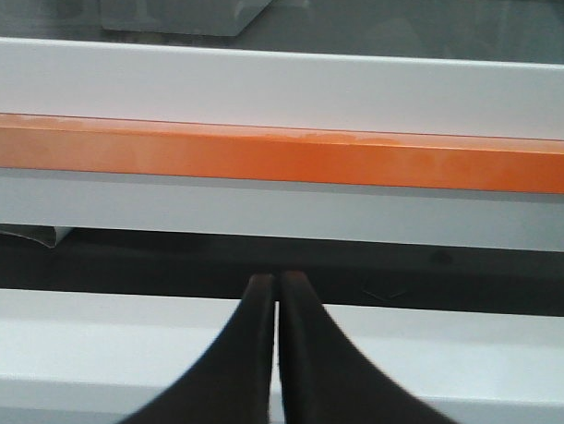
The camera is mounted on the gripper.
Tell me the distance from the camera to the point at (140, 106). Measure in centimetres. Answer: About 22.1 centimetres.
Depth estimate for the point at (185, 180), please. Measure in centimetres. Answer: About 22.9 centimetres.
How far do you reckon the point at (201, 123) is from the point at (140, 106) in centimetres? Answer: About 3.0 centimetres.
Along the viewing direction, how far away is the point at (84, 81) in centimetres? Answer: About 21.5 centimetres.
